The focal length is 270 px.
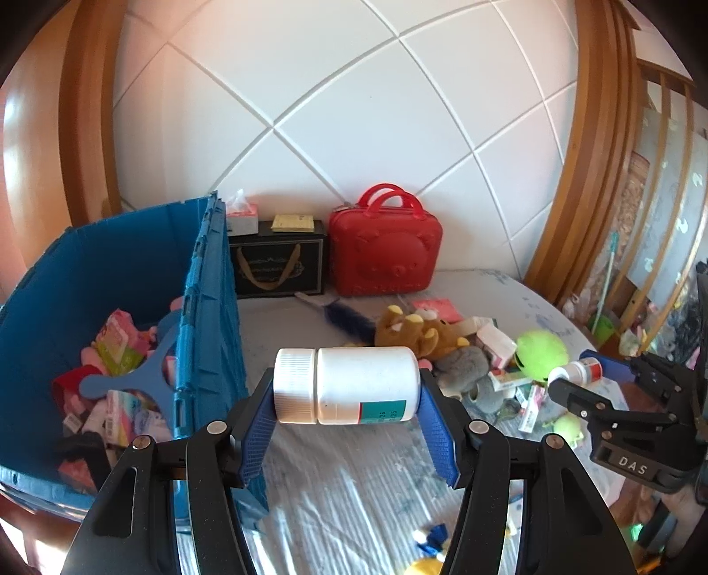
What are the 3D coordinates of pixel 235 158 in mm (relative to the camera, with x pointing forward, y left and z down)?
(578, 286, -365)

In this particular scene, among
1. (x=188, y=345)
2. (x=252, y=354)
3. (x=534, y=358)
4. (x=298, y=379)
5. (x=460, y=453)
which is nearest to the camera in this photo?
(x=460, y=453)

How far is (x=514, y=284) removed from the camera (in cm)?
93.8

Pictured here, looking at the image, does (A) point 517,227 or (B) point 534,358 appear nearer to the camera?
(B) point 534,358

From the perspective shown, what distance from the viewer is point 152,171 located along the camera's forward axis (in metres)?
0.521

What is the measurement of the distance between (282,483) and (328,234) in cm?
55.7

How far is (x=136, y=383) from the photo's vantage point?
30.7cm

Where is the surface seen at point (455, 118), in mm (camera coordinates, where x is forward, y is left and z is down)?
(622, -316, -541)

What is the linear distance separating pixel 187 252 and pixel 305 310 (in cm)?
32.8

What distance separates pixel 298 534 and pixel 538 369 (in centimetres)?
52.2

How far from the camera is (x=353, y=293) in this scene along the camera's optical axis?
72.3cm

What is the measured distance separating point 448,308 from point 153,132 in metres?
0.904

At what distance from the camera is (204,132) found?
51.0 centimetres

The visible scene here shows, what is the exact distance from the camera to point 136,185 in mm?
523

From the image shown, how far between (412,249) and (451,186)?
0.299 meters

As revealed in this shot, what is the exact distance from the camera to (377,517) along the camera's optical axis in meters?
0.319

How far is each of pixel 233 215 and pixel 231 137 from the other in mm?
213

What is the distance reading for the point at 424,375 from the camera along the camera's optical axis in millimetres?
105

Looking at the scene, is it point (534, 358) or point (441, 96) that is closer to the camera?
point (534, 358)

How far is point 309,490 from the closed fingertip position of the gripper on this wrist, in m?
0.341

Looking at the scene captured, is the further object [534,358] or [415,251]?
[415,251]

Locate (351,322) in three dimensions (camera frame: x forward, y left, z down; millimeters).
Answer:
(629, -7, 46)

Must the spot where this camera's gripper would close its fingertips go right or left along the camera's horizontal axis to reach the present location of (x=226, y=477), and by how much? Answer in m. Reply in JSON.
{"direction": "left", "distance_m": 0.034}

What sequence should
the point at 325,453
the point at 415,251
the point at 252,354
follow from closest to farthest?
the point at 325,453 < the point at 252,354 < the point at 415,251

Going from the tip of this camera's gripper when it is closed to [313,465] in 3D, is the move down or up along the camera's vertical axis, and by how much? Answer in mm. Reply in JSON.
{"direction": "down", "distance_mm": 230}

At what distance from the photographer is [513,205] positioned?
33.57 inches

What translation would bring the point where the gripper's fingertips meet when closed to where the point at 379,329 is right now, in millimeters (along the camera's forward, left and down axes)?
(367, -58, 15)
